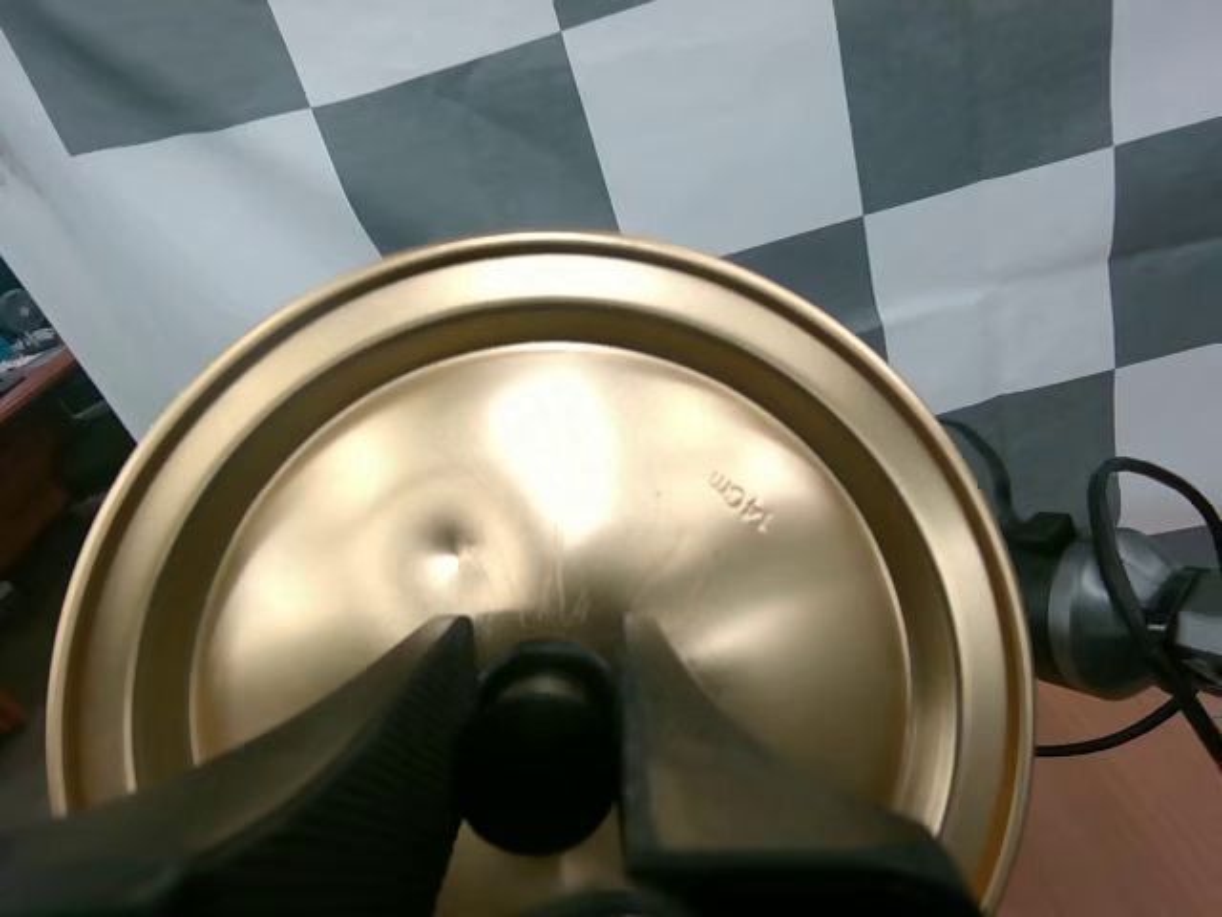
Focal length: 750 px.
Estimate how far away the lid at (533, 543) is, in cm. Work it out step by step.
Actual span ≈ 17.2 cm
Endpoints: (108, 501), (1014, 592)
Span in the image = sqrt((1014 - 108)^2 + (592 - 501)^2) = 911 px
Depth = focal length * actual span / span in the image = 750 * 17.2 / 911 = 14.2 cm
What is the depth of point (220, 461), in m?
0.140
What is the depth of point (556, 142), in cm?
46.7
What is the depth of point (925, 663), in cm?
14.7
